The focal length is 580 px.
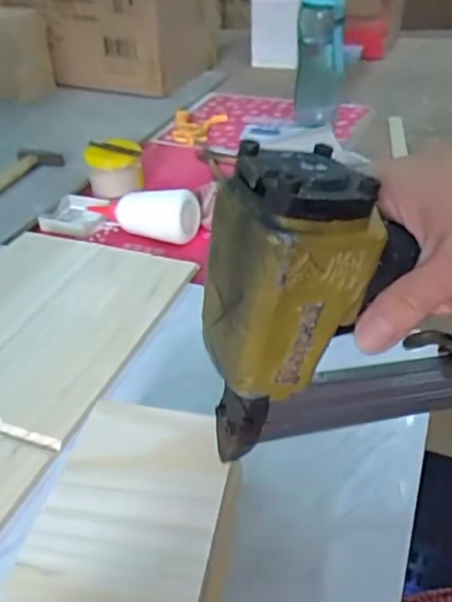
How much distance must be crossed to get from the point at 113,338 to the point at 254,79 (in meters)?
1.03

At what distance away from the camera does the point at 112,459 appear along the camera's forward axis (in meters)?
0.36

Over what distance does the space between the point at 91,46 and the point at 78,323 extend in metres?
0.82

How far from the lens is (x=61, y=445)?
0.44 metres

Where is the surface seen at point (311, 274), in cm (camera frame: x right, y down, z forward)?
(3.3, -1.0, 22.7)

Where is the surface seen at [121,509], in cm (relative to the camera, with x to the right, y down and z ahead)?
(-6.0, 11.9, 32.7)

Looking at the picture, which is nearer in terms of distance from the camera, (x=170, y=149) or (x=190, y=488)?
(x=190, y=488)

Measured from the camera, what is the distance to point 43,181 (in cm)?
84.9

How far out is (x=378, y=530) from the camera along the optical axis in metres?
0.38

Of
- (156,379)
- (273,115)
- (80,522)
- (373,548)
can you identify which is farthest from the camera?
(273,115)

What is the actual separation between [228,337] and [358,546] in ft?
0.67

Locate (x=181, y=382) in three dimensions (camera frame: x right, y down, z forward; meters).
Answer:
(-0.039, 0.071, 0.500)

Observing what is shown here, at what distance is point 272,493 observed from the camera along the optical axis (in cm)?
40.2

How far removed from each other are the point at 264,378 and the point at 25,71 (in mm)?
1145

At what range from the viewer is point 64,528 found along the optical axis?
1.037ft

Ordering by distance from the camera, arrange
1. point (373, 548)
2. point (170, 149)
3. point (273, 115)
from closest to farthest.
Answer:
point (373, 548), point (170, 149), point (273, 115)

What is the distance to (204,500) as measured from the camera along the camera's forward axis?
0.33 m

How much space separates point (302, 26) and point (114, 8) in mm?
380

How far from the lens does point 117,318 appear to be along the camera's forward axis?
56.3 cm

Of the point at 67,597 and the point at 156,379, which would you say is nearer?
the point at 67,597

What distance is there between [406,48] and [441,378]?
1.30 m

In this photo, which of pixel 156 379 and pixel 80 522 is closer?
pixel 80 522

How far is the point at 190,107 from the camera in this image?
3.794ft
